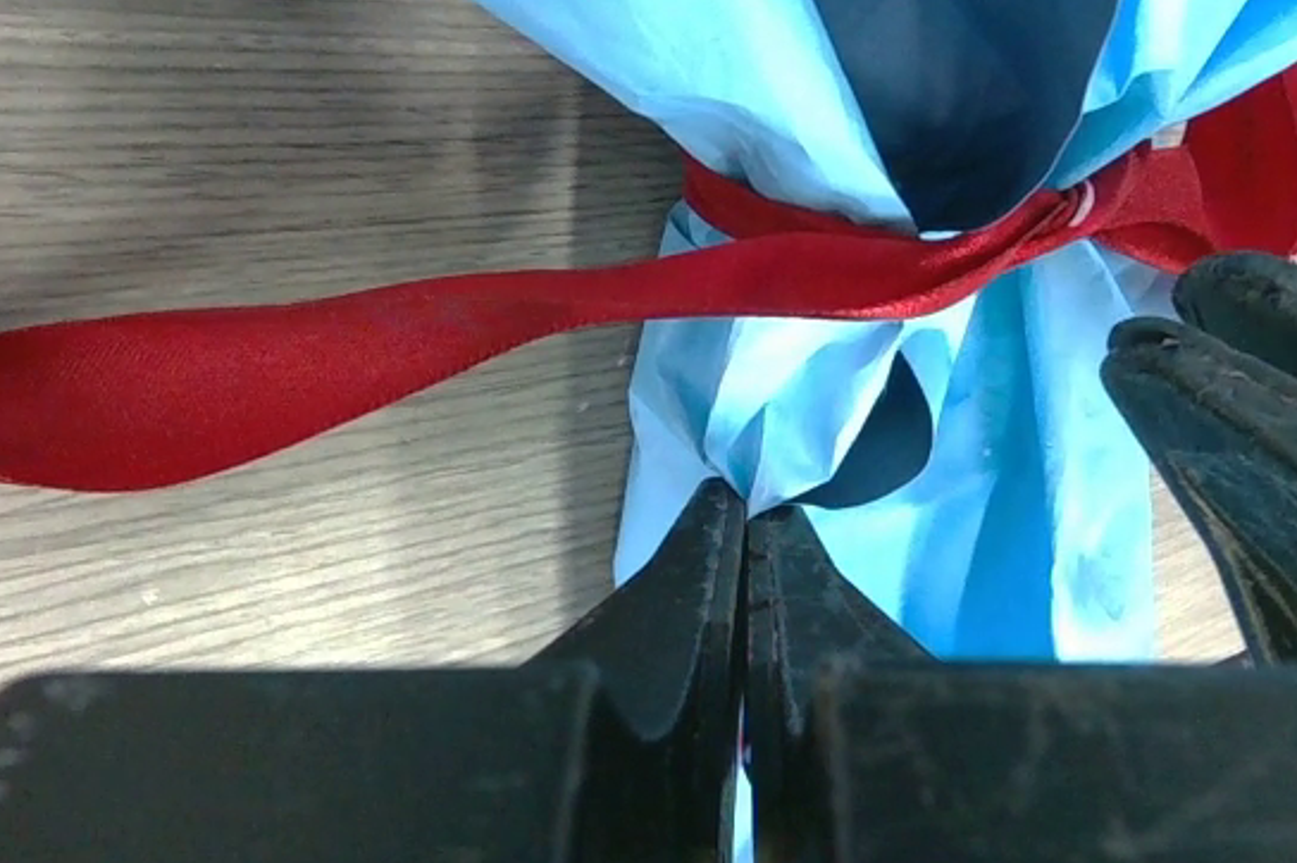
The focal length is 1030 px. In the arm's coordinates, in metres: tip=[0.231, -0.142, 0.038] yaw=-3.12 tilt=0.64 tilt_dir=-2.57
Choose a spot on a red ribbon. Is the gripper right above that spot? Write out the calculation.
Red ribbon: at (144, 399)
Spot straight below the gripper: (644, 407)
Offset right in the image ~ -0.067 m
Offset up in the image ~ 0.032 m
Image right, in the arm's axes = (cos(yaw), sin(yaw)) = (cos(-3.12), sin(-3.12)) = (-1.000, -0.022)
Image up, in the arm's axes = (-sin(yaw), cos(yaw)) = (0.022, -1.000)
Move = offset right * image right + offset up * image up = -0.067 * (-1.000, -0.022) + 0.032 * (0.022, -1.000) = (0.068, -0.031) m
New position = tip + move = (0.231, -0.142) + (0.068, -0.031) = (0.299, -0.173) m
Length of the move = sqrt(0.068**2 + (-0.031)**2) = 0.075 m
Lined up (within 0.02 m)? 0.075 >= 0.02, so no
